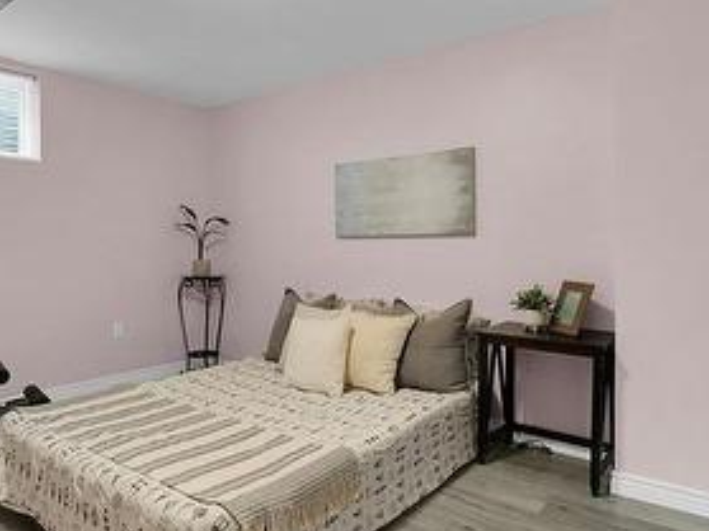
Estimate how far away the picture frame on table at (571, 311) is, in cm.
262.0
